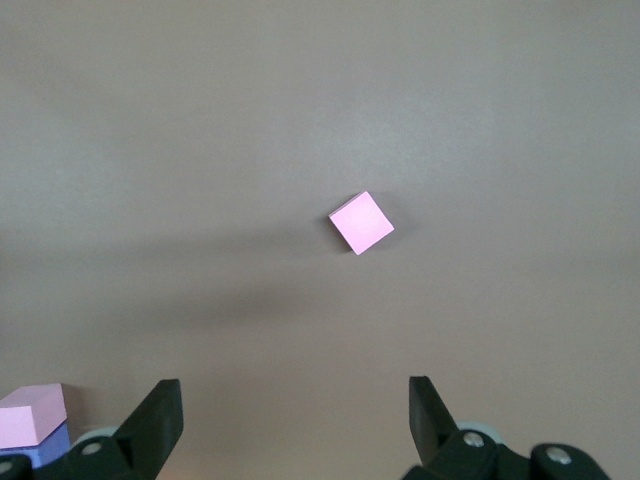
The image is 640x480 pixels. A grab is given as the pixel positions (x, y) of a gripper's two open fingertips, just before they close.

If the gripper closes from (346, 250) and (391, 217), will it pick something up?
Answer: Yes

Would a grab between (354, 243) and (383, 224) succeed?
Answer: No

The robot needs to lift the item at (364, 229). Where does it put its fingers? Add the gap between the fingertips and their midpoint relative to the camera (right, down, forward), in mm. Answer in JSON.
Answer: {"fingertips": [[336, 238], [383, 203]], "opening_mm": 80, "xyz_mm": [51, -28, 532]}

